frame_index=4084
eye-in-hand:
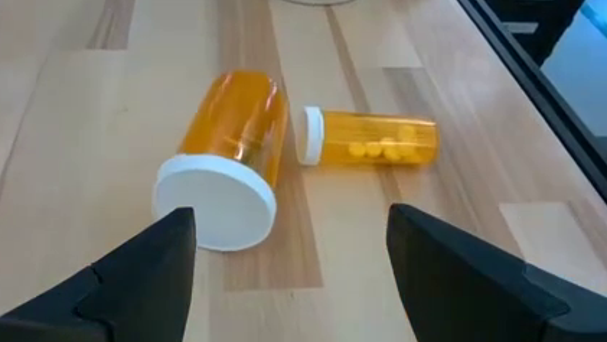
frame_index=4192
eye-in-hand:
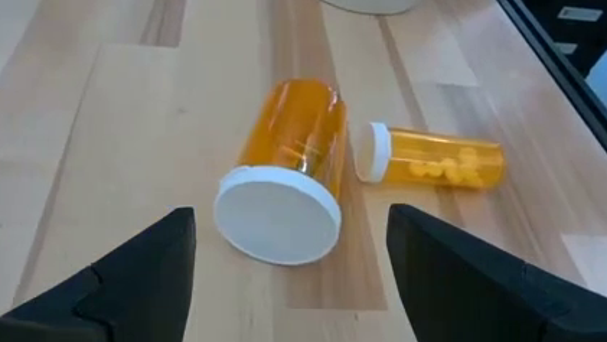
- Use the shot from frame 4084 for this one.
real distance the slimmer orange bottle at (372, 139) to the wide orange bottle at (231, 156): 8 cm
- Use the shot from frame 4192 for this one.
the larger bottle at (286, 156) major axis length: 8 cm
